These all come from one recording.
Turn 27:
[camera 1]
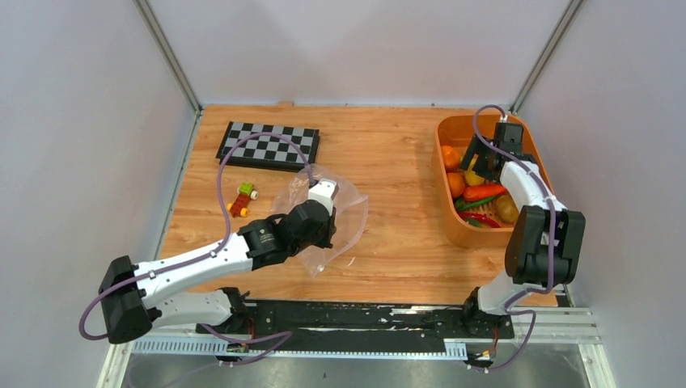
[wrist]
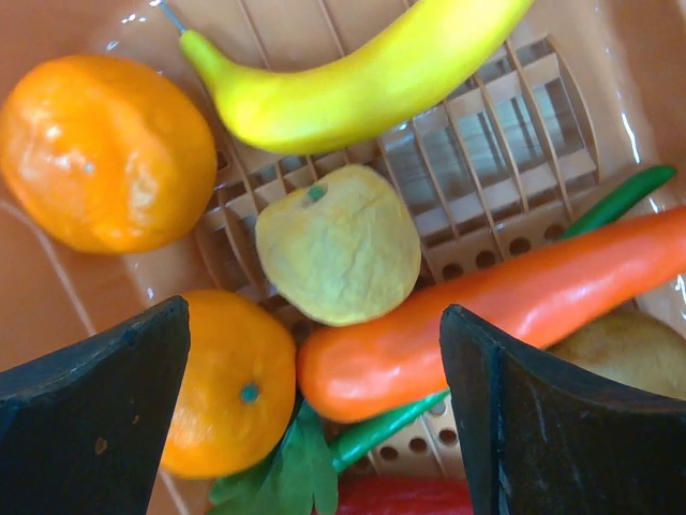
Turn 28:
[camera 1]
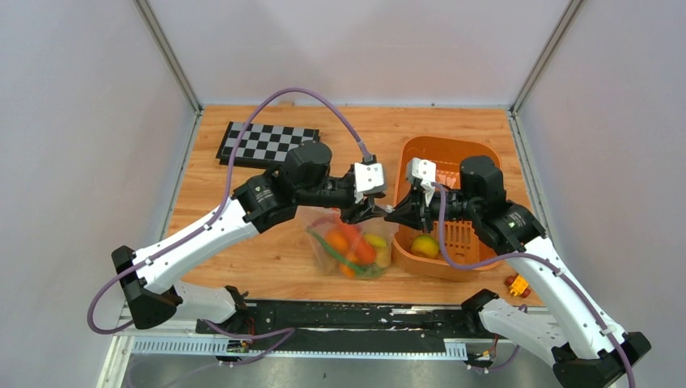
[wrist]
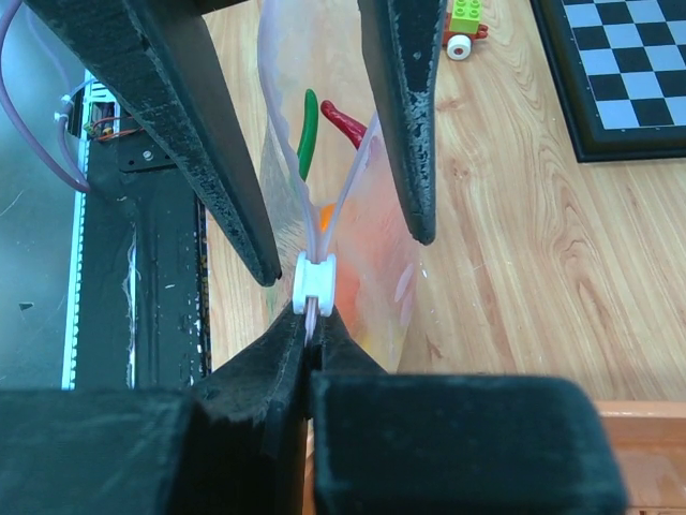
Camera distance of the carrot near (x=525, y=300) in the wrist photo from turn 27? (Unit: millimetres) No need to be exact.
166 mm
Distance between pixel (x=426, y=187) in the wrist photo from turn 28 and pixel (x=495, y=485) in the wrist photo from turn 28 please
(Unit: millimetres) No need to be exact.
85 mm
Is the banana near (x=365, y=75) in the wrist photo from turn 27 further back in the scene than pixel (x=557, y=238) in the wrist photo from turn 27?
no
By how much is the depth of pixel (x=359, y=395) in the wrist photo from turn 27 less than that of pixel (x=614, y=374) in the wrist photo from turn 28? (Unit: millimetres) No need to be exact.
226 mm
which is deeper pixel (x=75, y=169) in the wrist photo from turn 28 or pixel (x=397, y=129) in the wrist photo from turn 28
pixel (x=75, y=169) in the wrist photo from turn 28
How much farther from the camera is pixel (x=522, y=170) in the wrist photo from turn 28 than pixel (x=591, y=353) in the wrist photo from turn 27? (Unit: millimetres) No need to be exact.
324 mm
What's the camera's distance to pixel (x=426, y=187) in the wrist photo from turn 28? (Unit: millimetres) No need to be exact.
109 mm
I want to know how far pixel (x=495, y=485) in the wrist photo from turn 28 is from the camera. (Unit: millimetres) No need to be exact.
30 mm
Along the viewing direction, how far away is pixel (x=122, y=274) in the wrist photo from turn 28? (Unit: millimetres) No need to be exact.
453 mm
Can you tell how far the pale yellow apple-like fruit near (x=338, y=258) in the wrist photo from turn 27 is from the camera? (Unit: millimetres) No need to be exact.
159 mm
